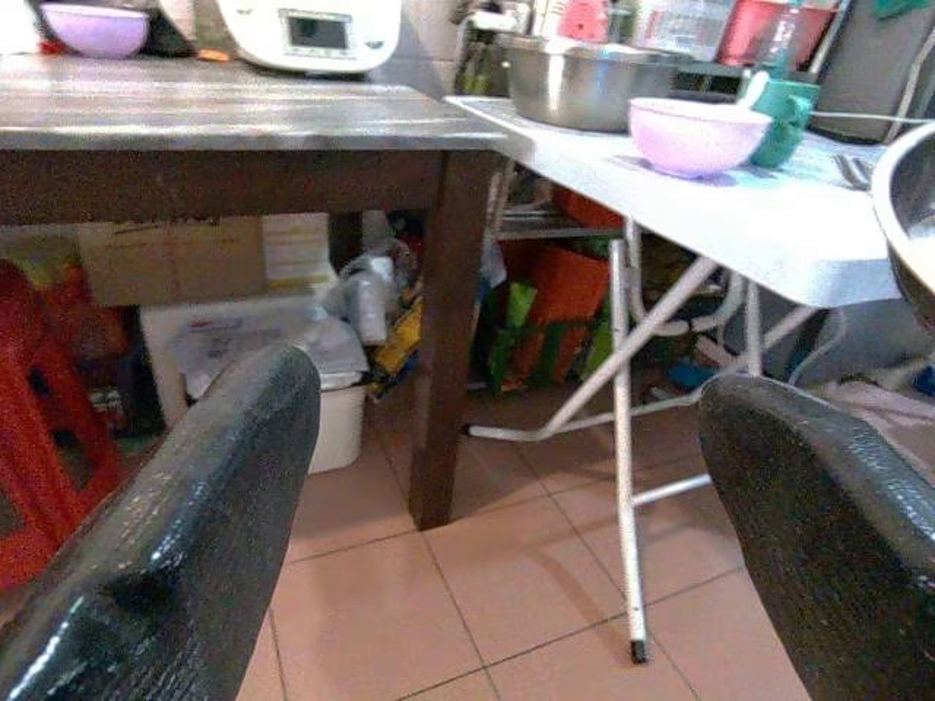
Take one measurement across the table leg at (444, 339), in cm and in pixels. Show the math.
Actual size: about 7.2 cm
Endpoints: (422, 337), (470, 343)
Apparent size = sqrt((470 - 422)^2 + (343 - 337)^2) = 48 px
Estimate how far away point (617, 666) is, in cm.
90.2
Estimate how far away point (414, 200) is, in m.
0.73
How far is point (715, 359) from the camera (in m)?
1.54
